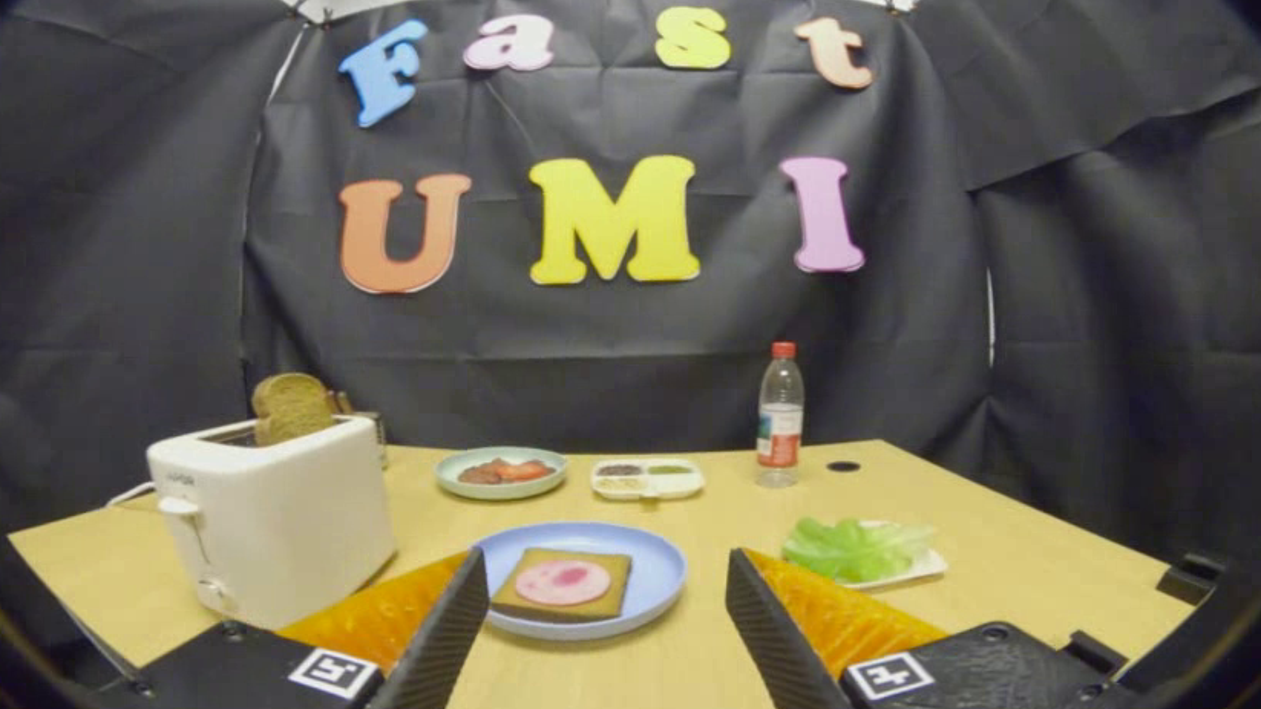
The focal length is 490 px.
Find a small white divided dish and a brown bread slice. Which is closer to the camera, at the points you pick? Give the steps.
Small white divided dish: at (647, 480), depth ≈ 69.0 cm
Brown bread slice: at (293, 405), depth ≈ 33.9 cm
Comparison: 33.9 < 69.0
Answer: brown bread slice
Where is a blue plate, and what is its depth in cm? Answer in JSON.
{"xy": [658, 581], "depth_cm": 37.9}
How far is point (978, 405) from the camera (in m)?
0.948
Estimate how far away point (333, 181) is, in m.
0.985
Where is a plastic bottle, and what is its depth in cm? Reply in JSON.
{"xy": [780, 417], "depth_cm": 65.2}
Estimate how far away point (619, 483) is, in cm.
67.4
